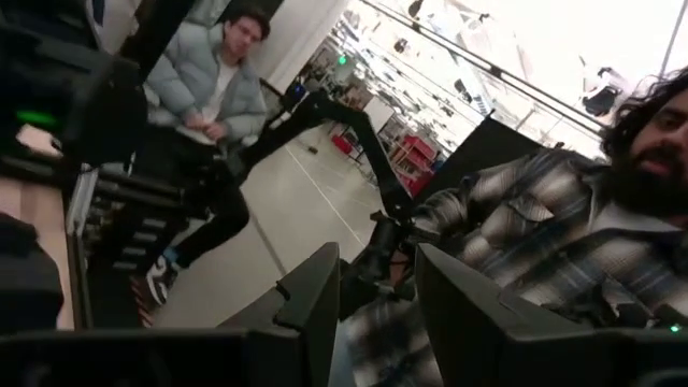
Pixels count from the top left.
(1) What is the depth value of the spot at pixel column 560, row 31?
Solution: The spot at pixel column 560, row 31 sits about 348.3 centimeters away.
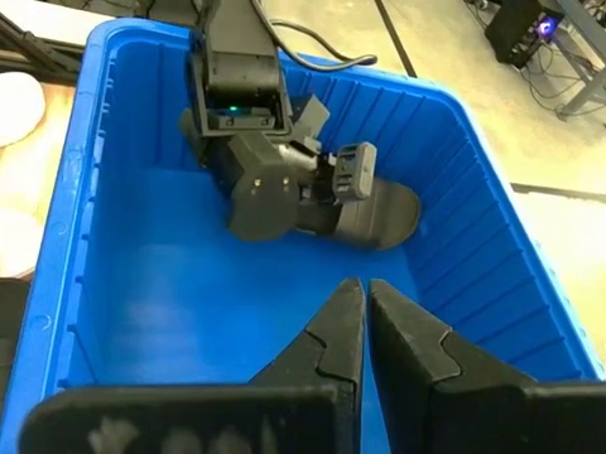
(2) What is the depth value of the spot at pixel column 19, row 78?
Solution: The spot at pixel column 19, row 78 sits about 54.5 centimeters away.
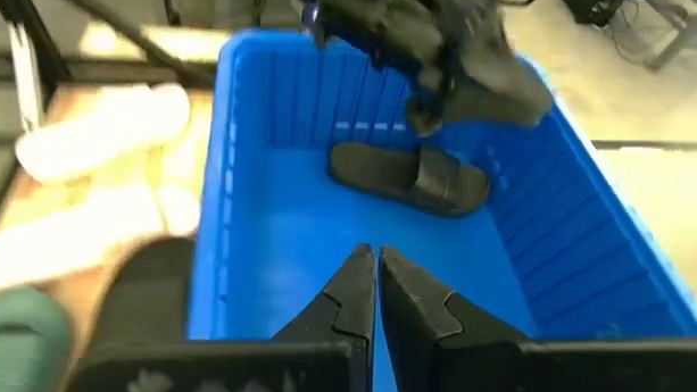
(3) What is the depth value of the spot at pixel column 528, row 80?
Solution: The spot at pixel column 528, row 80 sits about 28.9 centimeters away.
